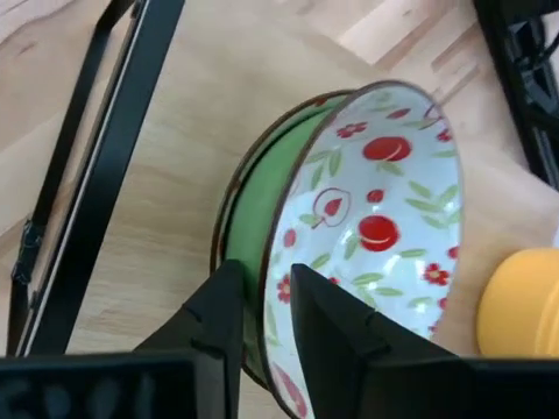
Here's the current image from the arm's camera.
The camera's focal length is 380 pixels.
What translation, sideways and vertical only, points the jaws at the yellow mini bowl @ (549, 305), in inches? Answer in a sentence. To point right at the yellow mini bowl @ (549, 305), I need to shift 7.1 inches right and 3.0 inches down.
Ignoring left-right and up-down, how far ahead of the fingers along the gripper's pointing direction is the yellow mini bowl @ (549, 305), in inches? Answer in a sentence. Moving straight along its axis, the tool tip reaches the level of the yellow mini bowl @ (549, 305) after 3.9 inches.
